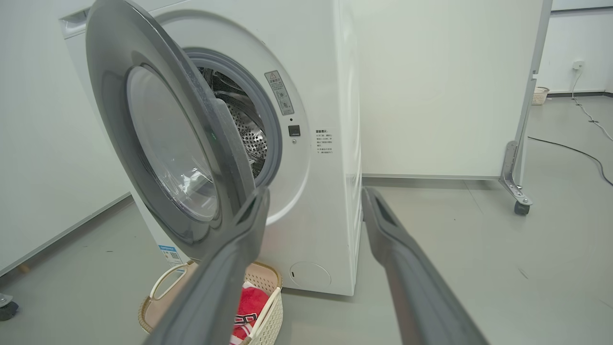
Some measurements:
Input: is the spot at pixel <124, 141> closer than 0.2 m to the camera
True or false?
Output: false
Input: What is the distance between the camera and the spot at pixel <414, 141> (meters)? Just the number.
Output: 0.99
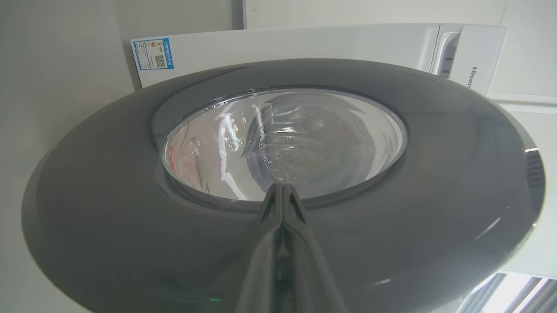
Input: is the spot at pixel <349, 33> closer than 0.53 m to the camera
True or false?
Output: true
